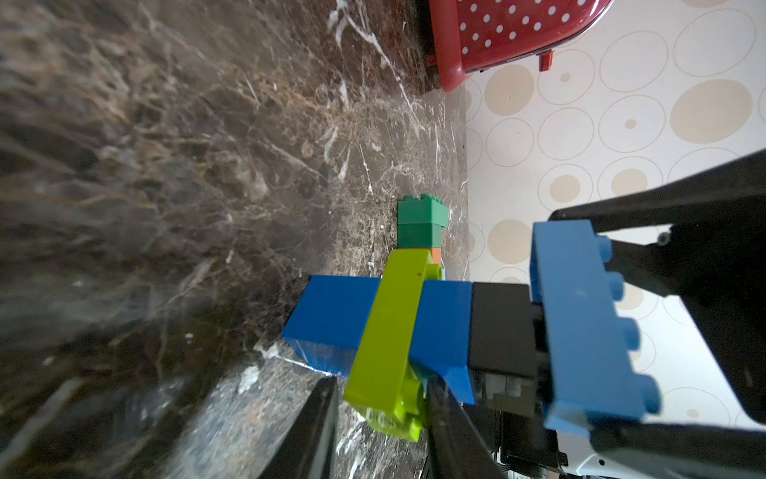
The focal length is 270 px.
> Depth to the light blue oblong brick seen at (581, 324), please.
approx. 8.0 cm
> The light blue oblong brick seen at (581, 324): lateral and vertical shift needed to align the TCP?
6.0 cm right / 3.1 cm up
